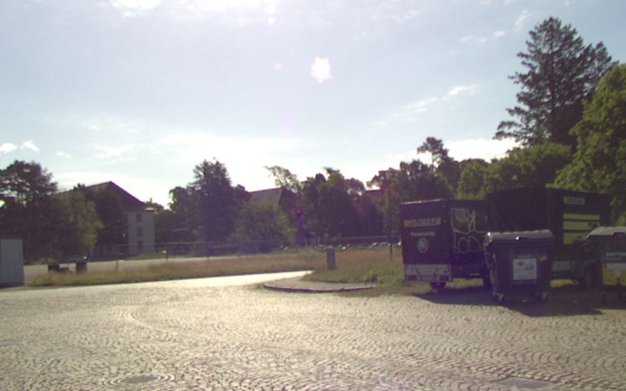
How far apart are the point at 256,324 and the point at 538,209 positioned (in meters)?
7.21

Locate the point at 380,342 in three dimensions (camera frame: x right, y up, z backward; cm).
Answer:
(96, -203, -980)

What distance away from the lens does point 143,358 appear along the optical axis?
345 inches

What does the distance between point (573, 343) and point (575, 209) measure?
8.42 meters

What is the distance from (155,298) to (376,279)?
22.6 feet

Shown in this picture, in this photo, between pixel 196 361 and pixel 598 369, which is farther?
pixel 196 361

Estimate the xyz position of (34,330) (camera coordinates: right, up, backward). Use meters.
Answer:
(-5.40, -2.54, -13.28)

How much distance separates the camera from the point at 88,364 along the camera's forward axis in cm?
860

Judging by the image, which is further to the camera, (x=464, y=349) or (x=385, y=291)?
(x=385, y=291)

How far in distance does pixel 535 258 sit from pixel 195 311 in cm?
738

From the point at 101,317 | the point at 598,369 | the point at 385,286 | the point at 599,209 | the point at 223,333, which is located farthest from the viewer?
the point at 385,286

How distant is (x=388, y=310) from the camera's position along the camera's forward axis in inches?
523

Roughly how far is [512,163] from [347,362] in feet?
237

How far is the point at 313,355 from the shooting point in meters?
8.67

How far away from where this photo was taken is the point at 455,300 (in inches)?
573

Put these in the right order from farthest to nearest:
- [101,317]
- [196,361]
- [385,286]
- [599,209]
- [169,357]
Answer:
[385,286]
[599,209]
[101,317]
[169,357]
[196,361]

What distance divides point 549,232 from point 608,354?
6.06 metres

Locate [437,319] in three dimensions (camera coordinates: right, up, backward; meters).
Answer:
(2.07, -2.04, -11.64)

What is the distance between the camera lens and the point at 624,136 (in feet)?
102

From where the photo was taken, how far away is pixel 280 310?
14799 mm

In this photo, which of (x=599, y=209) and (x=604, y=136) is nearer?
(x=599, y=209)

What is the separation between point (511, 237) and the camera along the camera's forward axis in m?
13.9

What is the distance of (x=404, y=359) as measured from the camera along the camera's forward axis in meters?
8.58
